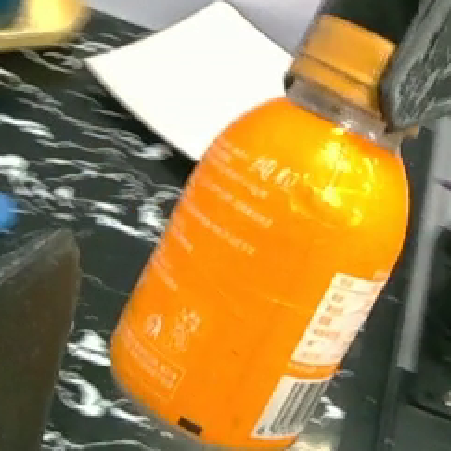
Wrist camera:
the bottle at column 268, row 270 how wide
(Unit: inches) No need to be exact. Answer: 2
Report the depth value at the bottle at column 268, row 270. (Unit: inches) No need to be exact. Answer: 7
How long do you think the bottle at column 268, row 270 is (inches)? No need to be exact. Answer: 4
